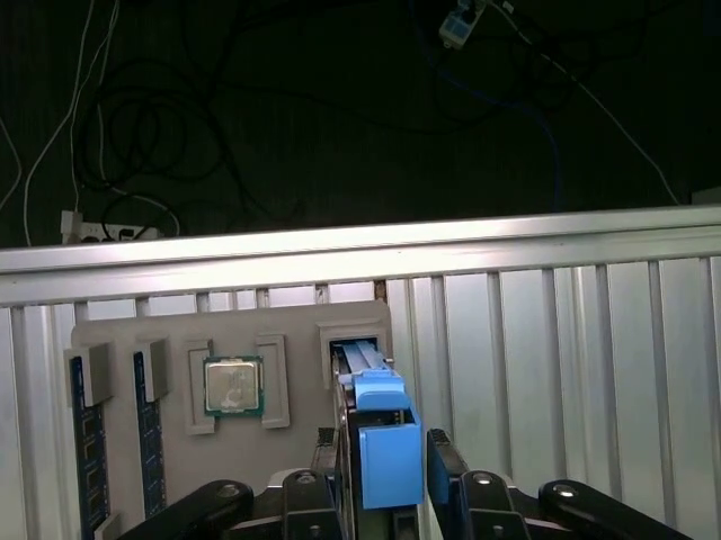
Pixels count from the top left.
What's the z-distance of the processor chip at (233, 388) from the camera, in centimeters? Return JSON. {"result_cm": 27.9}
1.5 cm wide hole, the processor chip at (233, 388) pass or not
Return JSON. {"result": false}
